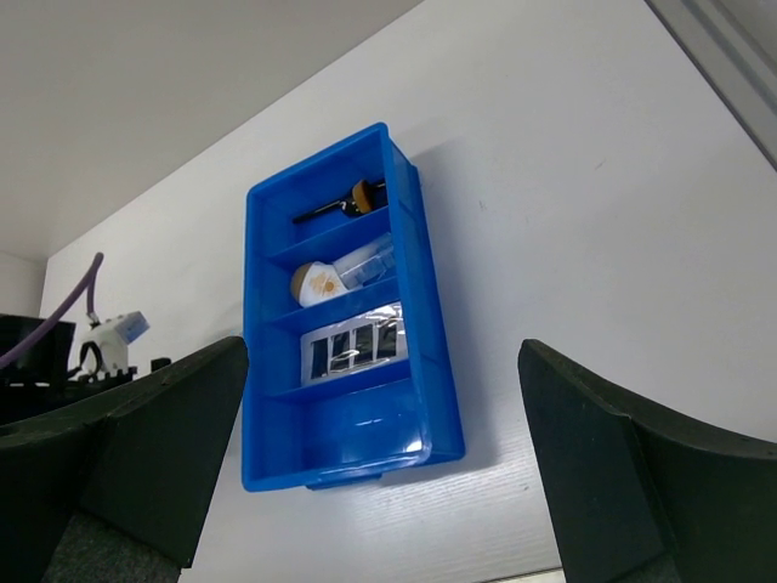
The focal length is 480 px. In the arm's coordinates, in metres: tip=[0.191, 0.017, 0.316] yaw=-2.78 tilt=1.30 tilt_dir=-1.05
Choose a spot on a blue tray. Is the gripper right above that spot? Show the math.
Blue tray: pixel (366, 424)
Spot straight below the gripper: (576, 431)
Gap right in the picture ≈ -0.203 m
Gap up in the picture ≈ 0.016 m
Picture right, in the arm's axes = (cos(yaw), sin(yaw)) = (cos(-2.78), sin(-2.78)) = (-0.935, -0.354)
Picture up, in the arm's axes = (-sin(yaw), cos(yaw)) = (0.354, -0.935)
Move = gap right × picture right + gap up × picture up = -0.203 × (-0.935, -0.354) + 0.016 × (0.354, -0.935) = (0.195, 0.057) m
Target = tip + move = (0.191, 0.017) + (0.195, 0.057) = (0.386, 0.074) m
Length of the move = √(0.195² + 0.057²) = 0.203 m
Lined up (within 0.02 m)? 0.203 ≥ 0.02, so no
